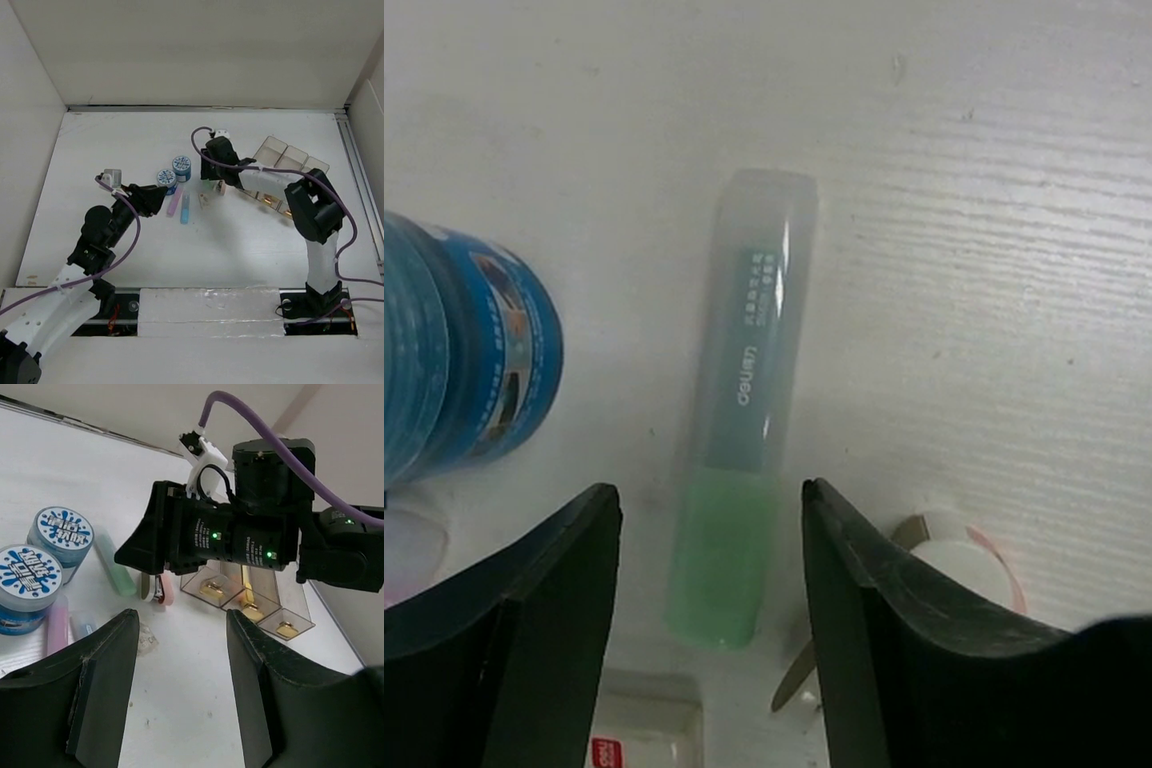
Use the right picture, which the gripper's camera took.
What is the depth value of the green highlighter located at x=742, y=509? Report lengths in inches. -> I'd estimate 6.7 inches.
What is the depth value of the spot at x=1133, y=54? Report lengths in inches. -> I'd estimate 6.6 inches.
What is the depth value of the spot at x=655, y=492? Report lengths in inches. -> I'd estimate 7.5 inches.
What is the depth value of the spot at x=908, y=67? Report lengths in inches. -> I'd estimate 6.9 inches.
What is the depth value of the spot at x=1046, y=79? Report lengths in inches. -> I'd estimate 6.7 inches.
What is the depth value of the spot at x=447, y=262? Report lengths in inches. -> I'd estimate 5.8 inches.
